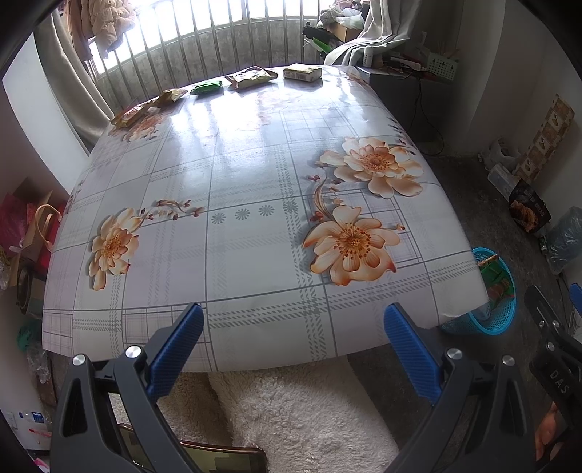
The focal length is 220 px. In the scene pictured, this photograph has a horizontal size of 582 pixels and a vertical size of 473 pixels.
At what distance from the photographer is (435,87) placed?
2.307 ft

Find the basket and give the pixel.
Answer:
(498, 320)

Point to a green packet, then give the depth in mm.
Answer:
(207, 86), 392 mm

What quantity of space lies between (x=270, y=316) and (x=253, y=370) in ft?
0.172

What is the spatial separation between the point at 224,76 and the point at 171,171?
39.7 centimetres

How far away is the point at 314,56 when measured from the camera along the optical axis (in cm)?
155.7

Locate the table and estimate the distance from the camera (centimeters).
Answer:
(255, 255), 20.1 centimeters

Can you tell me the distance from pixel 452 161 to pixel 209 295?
1.395 metres

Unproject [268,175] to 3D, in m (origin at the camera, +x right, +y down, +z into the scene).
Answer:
(-0.025, -0.081, 0.250)

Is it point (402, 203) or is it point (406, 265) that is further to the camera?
point (402, 203)

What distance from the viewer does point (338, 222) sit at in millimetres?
215

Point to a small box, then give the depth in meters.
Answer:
(302, 72), 0.384 meters

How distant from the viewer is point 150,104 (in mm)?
398

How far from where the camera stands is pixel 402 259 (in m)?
0.193

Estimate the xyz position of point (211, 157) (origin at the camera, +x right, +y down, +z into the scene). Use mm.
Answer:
(-107, -119, 273)

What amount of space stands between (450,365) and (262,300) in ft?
0.487

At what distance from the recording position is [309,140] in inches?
11.11

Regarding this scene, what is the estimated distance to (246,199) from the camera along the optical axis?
0.233 m

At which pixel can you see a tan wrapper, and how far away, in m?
(251, 76), 0.391 m

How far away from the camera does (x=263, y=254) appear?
20.1 centimetres

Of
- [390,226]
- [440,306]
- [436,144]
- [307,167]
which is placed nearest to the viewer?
[440,306]

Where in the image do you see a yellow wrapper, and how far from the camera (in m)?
(169, 95), 0.376 m
